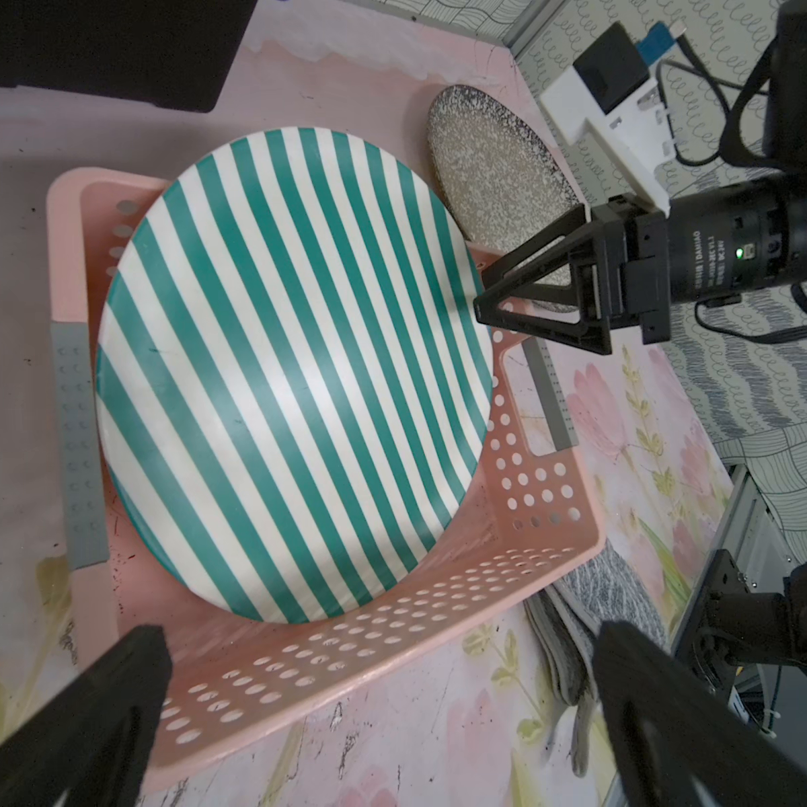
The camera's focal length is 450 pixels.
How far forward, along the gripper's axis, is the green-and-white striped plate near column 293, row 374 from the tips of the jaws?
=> 15.7 centimetres
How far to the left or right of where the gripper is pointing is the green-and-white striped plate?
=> left 4.7 centimetres
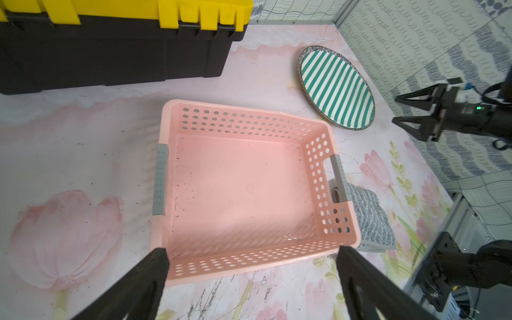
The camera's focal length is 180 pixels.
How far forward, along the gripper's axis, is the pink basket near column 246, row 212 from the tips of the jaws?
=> 17.6 centimetres
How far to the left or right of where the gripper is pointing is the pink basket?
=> left 1.1 centimetres
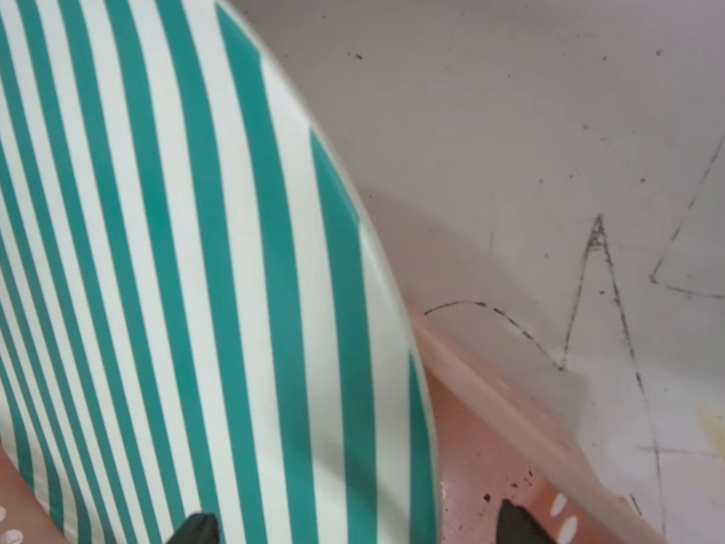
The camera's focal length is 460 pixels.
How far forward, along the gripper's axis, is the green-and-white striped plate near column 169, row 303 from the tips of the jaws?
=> 4.9 centimetres
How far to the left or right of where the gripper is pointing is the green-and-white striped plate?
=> left 5.2 centimetres
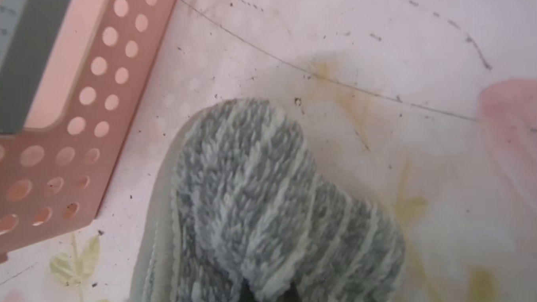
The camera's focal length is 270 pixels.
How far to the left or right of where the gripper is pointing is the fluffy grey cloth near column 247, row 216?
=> left 0.6 centimetres
